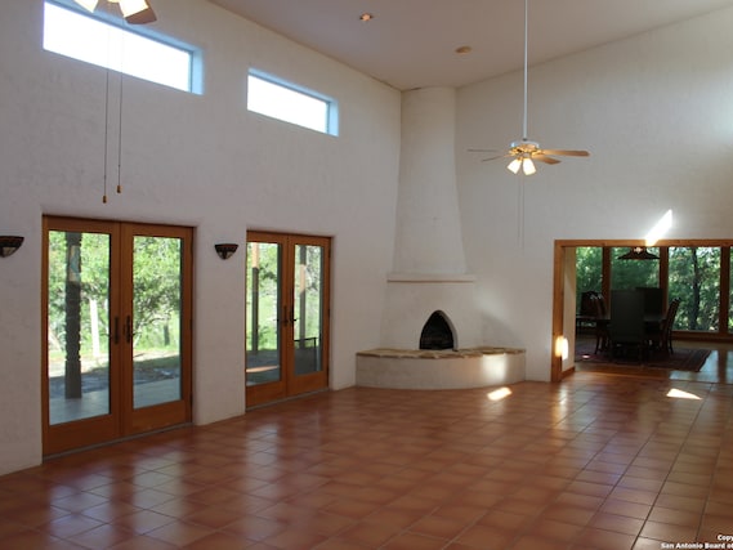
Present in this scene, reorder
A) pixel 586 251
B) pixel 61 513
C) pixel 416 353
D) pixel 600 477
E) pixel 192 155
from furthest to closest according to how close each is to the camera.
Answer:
pixel 586 251, pixel 416 353, pixel 192 155, pixel 600 477, pixel 61 513

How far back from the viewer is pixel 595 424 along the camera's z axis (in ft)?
21.6

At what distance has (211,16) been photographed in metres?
6.29

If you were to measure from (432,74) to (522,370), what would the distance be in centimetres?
420

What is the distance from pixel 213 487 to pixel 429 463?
1699mm

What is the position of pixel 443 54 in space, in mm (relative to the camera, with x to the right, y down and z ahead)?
(953, -2716, 8105)

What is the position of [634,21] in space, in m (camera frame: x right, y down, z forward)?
(3.19, -3.02, 7.86)

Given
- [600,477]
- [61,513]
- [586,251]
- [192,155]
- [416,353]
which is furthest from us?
[586,251]

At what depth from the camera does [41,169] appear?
4919 millimetres

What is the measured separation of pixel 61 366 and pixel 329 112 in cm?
447

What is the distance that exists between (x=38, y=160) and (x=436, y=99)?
19.0ft

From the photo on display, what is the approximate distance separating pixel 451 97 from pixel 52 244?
240 inches

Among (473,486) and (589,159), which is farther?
(589,159)

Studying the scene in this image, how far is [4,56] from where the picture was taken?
4.67 m

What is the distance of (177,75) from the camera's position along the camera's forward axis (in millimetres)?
6133

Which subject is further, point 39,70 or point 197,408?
point 197,408

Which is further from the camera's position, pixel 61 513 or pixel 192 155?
pixel 192 155

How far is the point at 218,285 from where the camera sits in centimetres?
646

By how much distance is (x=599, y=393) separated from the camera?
823 centimetres

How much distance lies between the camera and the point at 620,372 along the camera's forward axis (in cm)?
985

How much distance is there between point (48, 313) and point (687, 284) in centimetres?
1361

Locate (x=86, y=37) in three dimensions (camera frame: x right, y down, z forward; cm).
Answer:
(-228, -193, 532)

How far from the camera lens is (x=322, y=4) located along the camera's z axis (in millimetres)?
6492
